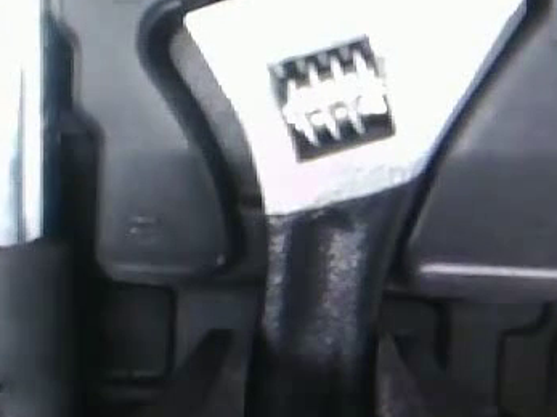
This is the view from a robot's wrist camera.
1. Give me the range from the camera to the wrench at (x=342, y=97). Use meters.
The wrench at (x=342, y=97) appears at a camera distance of 0.11 m.
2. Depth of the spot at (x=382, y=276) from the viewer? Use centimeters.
The z-distance from the camera to the spot at (x=382, y=276) is 12 cm.
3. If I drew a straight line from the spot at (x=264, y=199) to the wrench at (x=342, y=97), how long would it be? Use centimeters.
Measured in 3D, the distance from the spot at (x=264, y=199) to the wrench at (x=342, y=97) is 2 cm.
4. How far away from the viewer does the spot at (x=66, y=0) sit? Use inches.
From the lens, the spot at (x=66, y=0) is about 5 in away.
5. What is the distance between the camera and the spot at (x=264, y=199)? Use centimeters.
The camera sees the spot at (x=264, y=199) at a depth of 11 cm.
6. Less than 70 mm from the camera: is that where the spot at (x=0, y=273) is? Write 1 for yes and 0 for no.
0
